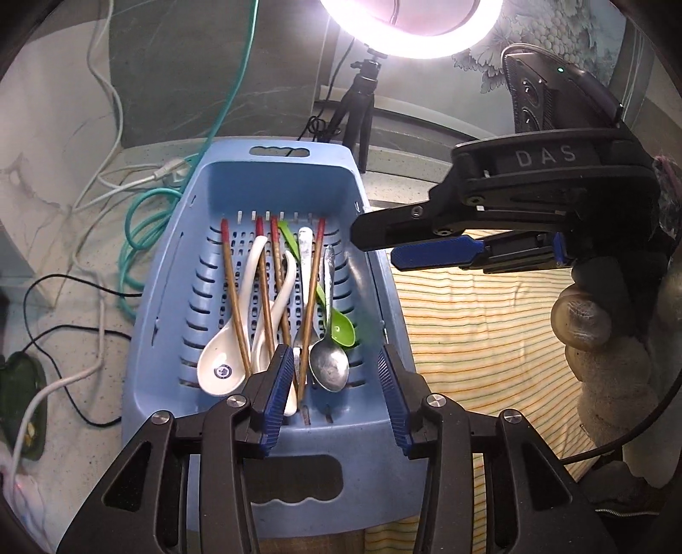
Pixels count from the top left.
range to the basket at column 179, row 298	0.191 m
sensor-to-spot at column 280, row 329 distance	0.230 m
extra depth of the spot at column 505, row 97 over the spot at column 180, row 188	0.082 m
distant one of the spot at column 455, row 316, the spot at column 325, row 86	the spot at column 325, row 86
the basket at column 179, row 298 distance from the spot at column 455, row 316	0.260 m
the spot at column 437, row 439 depth from viewpoint	0.060 m
camera range to the spot at column 540, row 383	0.212 m
spatial distance the spot at column 280, row 329 to the spot at column 325, row 86	0.410 m
